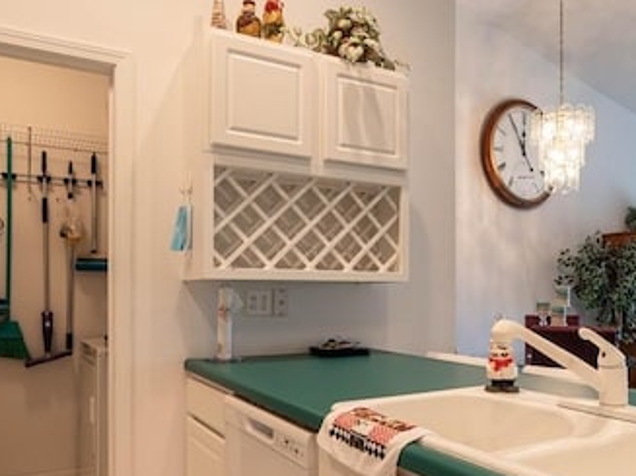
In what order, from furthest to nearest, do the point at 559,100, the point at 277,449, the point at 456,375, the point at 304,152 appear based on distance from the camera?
1. the point at 559,100
2. the point at 304,152
3. the point at 456,375
4. the point at 277,449

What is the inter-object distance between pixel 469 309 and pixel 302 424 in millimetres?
3453

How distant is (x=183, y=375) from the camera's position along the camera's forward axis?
2.22 metres

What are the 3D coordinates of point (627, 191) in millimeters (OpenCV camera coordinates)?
(3111, -455, 5602)

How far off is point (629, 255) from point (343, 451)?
4.57 m

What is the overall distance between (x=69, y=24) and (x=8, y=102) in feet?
5.39

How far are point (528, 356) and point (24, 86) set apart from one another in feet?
11.8

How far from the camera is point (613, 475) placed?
104 centimetres

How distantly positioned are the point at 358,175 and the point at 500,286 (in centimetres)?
295

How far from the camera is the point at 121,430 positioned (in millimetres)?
2112

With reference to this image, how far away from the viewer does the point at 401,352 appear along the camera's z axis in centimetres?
262

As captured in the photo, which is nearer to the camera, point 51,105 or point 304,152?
point 304,152

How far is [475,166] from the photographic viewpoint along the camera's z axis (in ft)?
15.5

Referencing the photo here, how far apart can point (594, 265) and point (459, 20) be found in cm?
239

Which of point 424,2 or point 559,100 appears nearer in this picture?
point 424,2

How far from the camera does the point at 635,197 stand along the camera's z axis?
18.5 ft

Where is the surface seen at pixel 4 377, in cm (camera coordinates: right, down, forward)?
(-181, 83, 336)

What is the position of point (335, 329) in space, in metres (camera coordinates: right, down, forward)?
(0.08, 0.42, 2.52)

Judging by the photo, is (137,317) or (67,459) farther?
(67,459)

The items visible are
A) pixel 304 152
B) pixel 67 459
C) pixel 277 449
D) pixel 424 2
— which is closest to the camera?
pixel 277 449

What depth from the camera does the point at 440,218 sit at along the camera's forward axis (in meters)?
2.78

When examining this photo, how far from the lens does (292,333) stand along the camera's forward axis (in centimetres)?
243

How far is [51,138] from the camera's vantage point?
11.9ft
